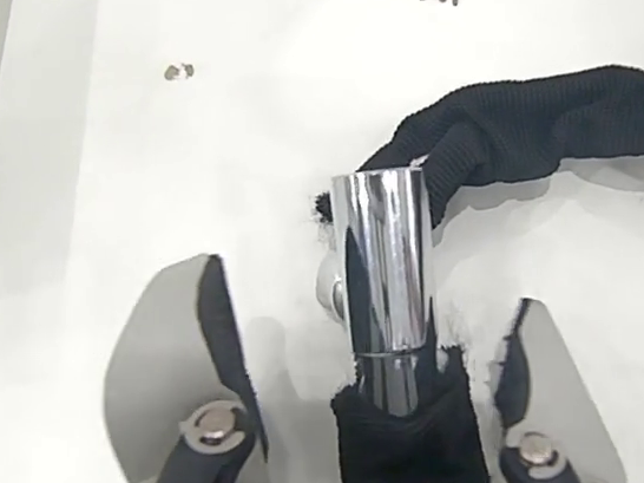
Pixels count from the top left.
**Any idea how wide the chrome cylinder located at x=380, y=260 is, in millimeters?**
~16 mm.

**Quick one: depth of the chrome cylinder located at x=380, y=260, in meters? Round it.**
~0.11 m.

